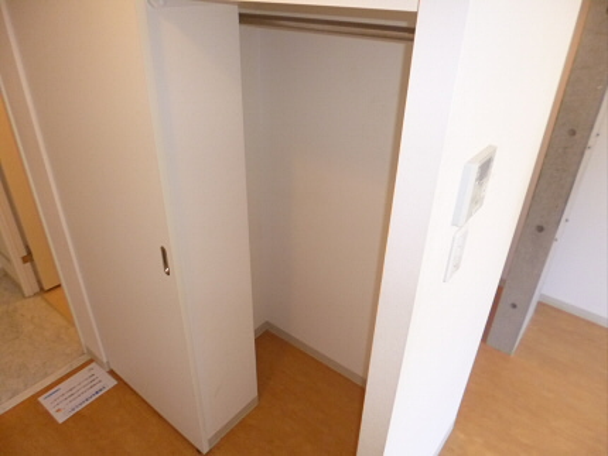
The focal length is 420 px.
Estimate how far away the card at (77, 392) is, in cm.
210.3
